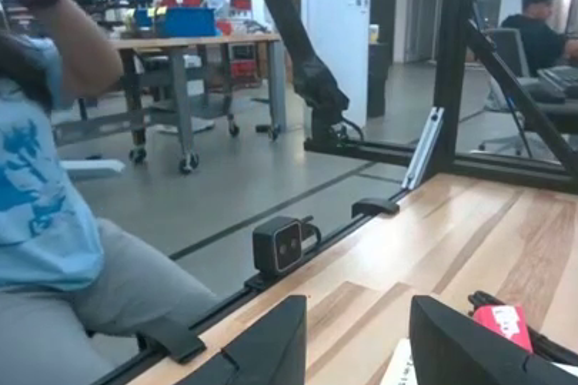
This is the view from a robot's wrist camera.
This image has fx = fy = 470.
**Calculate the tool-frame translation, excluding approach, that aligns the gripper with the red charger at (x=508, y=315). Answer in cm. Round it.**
right 13cm, down 12cm

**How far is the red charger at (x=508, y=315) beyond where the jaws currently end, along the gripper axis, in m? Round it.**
0.19m

